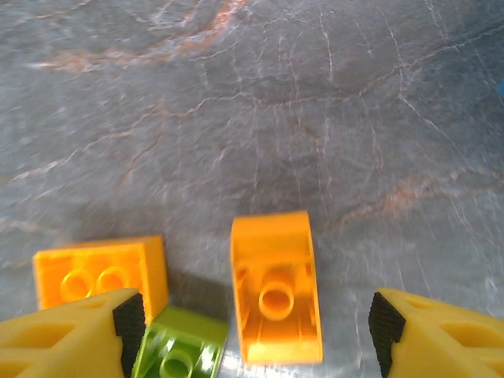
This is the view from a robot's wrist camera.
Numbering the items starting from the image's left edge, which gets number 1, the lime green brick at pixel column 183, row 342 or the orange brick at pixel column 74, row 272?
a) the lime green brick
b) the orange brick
b
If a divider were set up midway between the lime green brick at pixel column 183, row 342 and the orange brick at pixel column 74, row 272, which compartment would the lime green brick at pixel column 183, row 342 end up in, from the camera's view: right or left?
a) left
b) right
b
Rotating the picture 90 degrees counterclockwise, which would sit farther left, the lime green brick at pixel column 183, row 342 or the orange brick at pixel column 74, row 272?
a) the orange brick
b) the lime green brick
a
